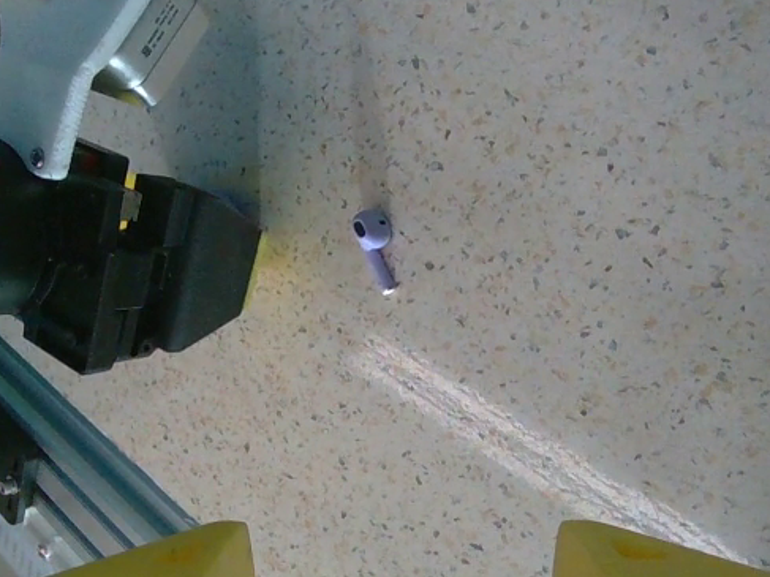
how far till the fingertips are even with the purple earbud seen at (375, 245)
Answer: 0.157m.
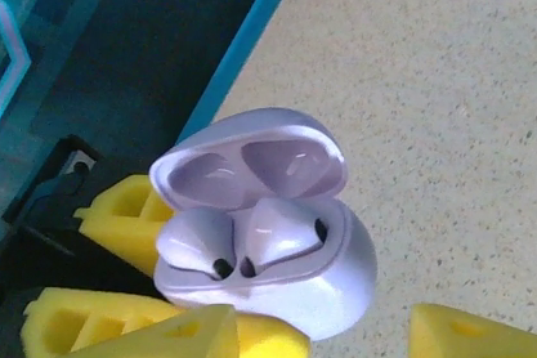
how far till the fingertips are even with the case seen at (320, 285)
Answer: 0.005m.
